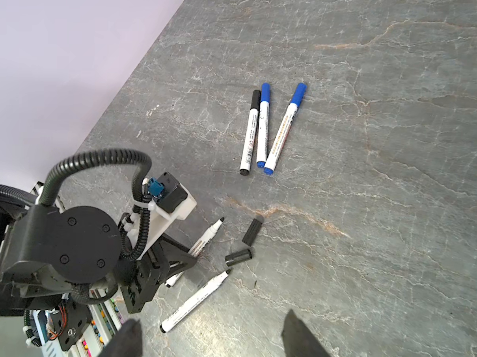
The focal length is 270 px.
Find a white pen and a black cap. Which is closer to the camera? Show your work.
White pen: pixel (214, 282), depth: about 35.4 cm
Black cap: pixel (256, 92), depth: about 43.2 cm
Comparison: 35.4 < 43.2
Answer: white pen
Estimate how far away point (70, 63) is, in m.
0.594
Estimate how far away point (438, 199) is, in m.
0.278
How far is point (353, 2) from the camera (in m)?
0.414
